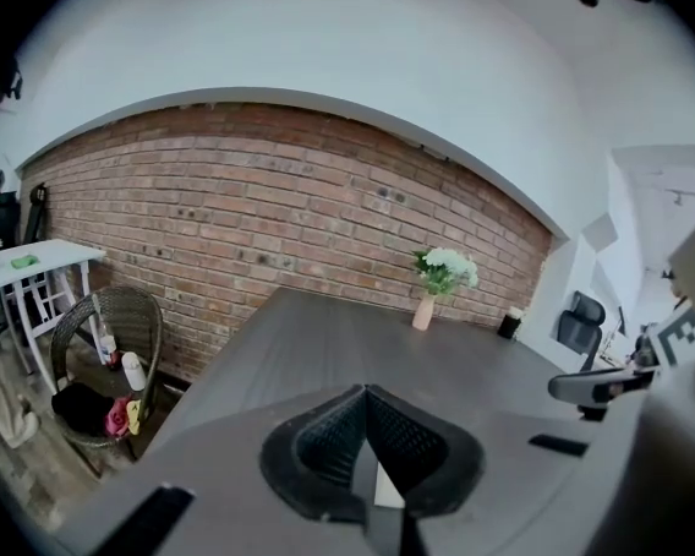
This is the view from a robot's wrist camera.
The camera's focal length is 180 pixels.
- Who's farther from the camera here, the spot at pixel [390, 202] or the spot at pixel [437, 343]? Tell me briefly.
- My answer is the spot at pixel [390, 202].
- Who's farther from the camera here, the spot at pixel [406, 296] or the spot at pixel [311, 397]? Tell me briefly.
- My answer is the spot at pixel [406, 296].
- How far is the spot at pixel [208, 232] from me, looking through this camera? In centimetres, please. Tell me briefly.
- That's 62.7 centimetres.
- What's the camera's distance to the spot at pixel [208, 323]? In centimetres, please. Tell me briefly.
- Somewhere near 70.2 centimetres.
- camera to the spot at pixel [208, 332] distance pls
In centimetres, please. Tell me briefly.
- 71.1 centimetres or so.
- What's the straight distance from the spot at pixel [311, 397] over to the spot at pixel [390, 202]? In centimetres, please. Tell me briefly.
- They're about 66.3 centimetres apart.
